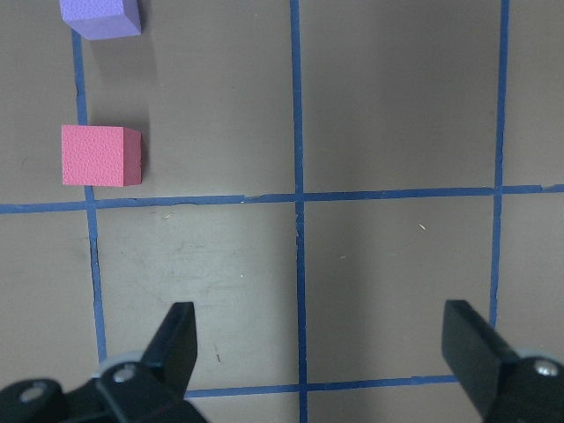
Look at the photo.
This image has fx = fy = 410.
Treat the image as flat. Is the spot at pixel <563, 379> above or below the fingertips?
below
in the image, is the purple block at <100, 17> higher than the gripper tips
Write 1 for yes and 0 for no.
1
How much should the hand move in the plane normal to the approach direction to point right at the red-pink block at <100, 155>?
left by 20.4 centimeters, then up by 4.0 centimeters
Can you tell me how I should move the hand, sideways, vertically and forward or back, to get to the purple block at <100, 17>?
left by 19.7 centimeters, then up by 17.1 centimeters, then forward by 26.8 centimeters
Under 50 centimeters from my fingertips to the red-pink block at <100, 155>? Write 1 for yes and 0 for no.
1
